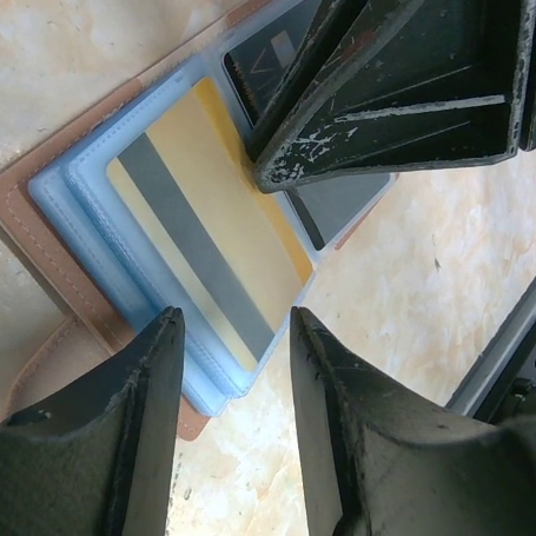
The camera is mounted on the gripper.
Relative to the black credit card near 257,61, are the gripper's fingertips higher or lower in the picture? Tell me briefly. The gripper's fingertips are lower in the picture.
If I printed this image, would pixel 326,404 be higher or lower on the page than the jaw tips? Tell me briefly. In the image, pixel 326,404 appears lower than the jaw tips.
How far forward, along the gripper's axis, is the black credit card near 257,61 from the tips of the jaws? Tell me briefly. Still 8.3 centimeters.
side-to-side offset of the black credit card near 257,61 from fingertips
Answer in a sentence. It comes to 0.7 centimeters to the right.
